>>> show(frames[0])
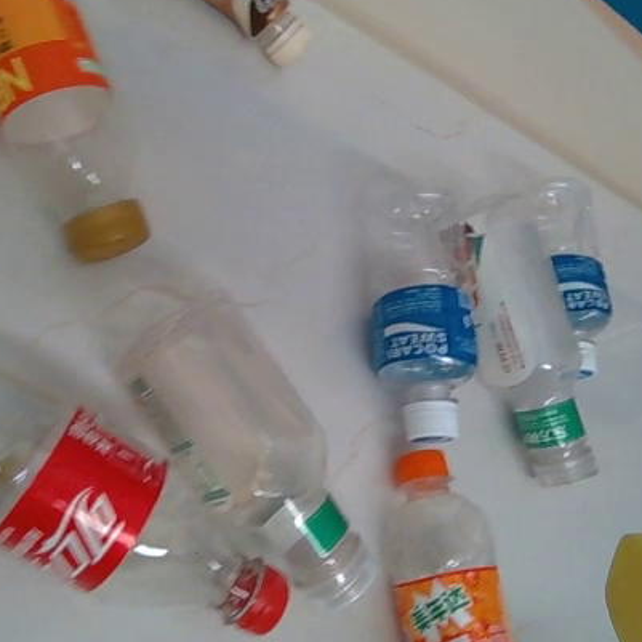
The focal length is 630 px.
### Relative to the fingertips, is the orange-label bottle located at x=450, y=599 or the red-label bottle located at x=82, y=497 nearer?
The red-label bottle

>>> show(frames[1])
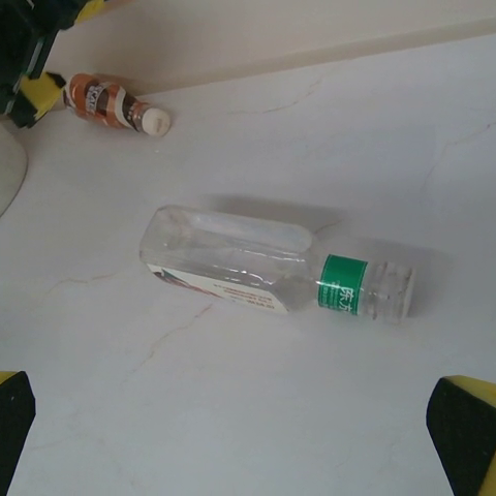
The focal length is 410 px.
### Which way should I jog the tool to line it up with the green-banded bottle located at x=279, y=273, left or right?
Right

